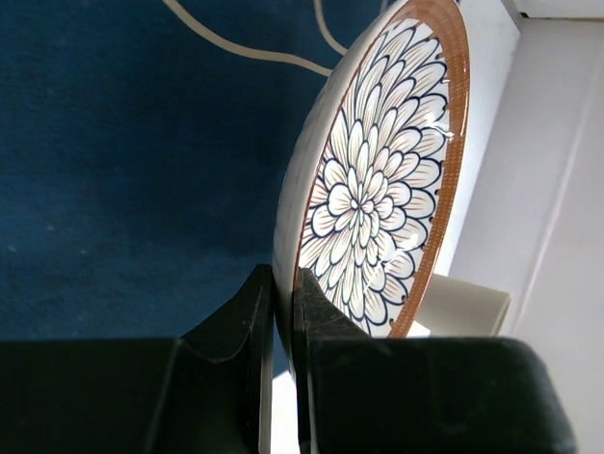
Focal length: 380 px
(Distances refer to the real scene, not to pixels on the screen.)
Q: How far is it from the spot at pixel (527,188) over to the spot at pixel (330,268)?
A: About 24.5in, straight-line.
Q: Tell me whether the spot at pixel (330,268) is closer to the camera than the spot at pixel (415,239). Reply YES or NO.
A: YES.
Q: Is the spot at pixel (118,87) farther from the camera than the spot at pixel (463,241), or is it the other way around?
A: The spot at pixel (463,241), it's more distant.
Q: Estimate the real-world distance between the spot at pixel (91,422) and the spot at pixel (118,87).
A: About 6.0in.
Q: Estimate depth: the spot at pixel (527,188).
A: Roughly 26.6in.
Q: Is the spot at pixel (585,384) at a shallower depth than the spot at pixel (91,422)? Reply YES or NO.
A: NO.
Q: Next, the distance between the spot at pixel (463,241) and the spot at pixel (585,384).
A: I get 12.6in.
